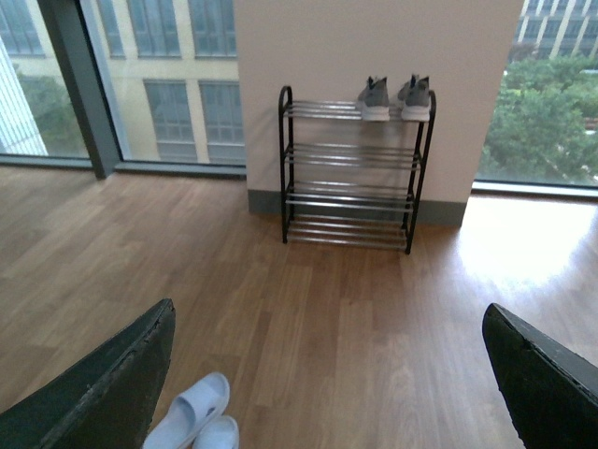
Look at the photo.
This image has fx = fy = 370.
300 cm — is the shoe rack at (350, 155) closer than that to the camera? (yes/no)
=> yes
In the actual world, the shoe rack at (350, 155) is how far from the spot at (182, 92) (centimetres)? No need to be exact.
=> 91
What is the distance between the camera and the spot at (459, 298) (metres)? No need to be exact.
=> 1.16
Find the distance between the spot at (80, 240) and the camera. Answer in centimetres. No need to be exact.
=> 145
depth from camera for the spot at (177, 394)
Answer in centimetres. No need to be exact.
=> 90
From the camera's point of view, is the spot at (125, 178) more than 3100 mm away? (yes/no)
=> no
